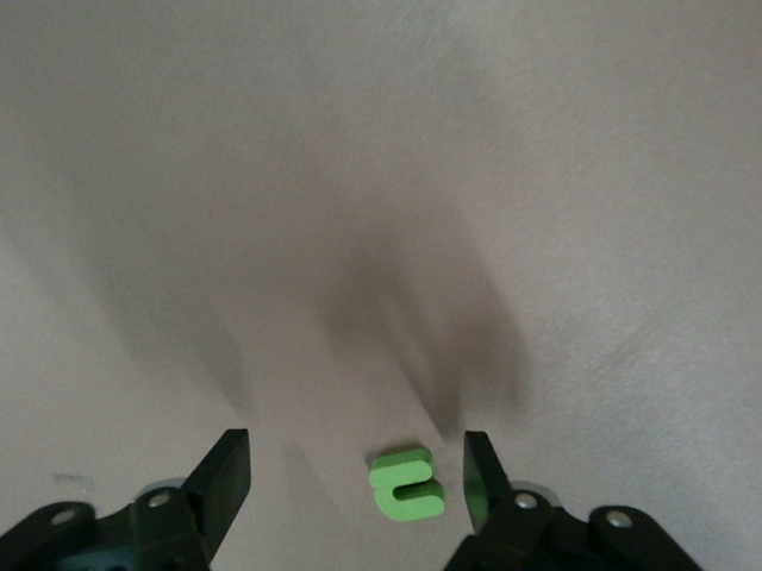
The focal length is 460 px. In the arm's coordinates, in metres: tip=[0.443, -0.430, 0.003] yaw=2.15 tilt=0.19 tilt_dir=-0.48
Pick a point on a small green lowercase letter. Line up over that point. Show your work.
Small green lowercase letter: at (407, 483)
Where the gripper would land: (362, 449)
Offset right in the picture ≈ 0.017 m
Offset up in the picture ≈ -0.012 m
Picture right, in the arm's axes = (cos(yaw), sin(yaw)) = (cos(2.15), sin(2.15)) = (-0.547, 0.837)
Picture up, in the arm's axes = (-sin(yaw), cos(yaw)) = (-0.837, -0.547)
Move = offset right · picture right + offset up · picture up = 0.017 · (-0.547, 0.837) + (-0.012) · (-0.837, -0.547) = (0.001, 0.021) m
New position = tip + move = (0.443, -0.430) + (0.001, 0.021) = (0.444, -0.409) m
Length of the move = √(0.001² + 0.021²) = 0.021 m
Lined up to begin with (within 0.02 m)? 0.021 ≥ 0.02, so no
